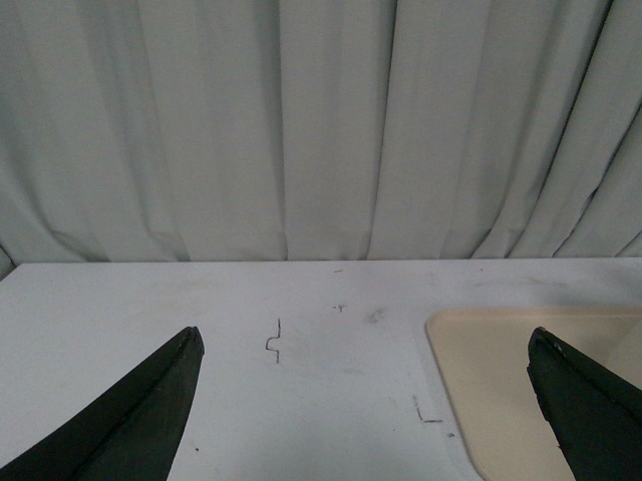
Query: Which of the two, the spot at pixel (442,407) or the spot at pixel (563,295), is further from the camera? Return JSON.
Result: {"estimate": "spot at pixel (563,295)"}
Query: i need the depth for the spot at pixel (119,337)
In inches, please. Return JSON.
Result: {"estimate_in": 18.1}
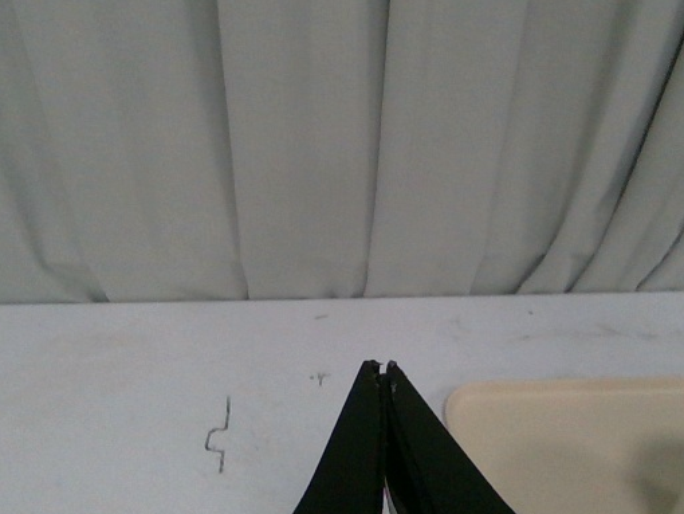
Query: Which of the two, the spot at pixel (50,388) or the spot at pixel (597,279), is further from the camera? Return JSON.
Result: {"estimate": "spot at pixel (597,279)"}
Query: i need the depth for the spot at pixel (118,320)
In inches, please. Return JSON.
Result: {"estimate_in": 20.4}
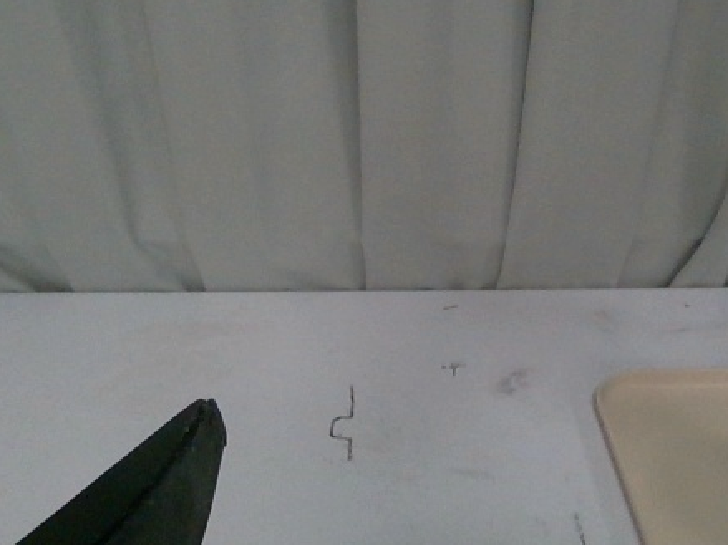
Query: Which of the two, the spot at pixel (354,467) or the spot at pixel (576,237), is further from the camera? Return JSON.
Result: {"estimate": "spot at pixel (576,237)"}
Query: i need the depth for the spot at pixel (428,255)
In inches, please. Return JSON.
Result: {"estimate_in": 22.1}
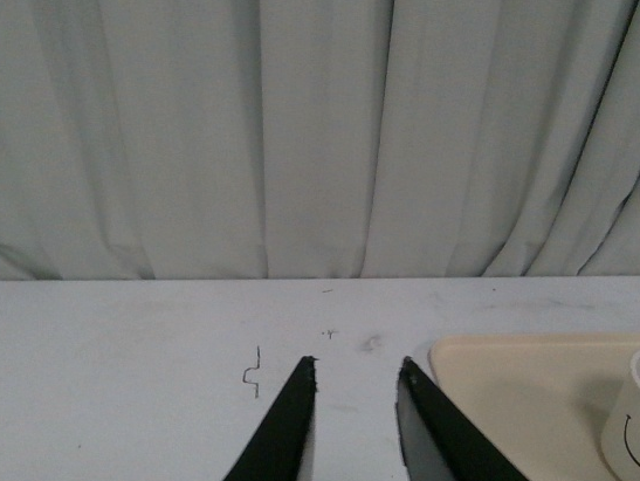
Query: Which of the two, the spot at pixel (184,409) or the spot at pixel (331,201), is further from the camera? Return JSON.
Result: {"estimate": "spot at pixel (331,201)"}
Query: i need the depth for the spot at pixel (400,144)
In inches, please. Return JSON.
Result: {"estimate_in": 18.9}
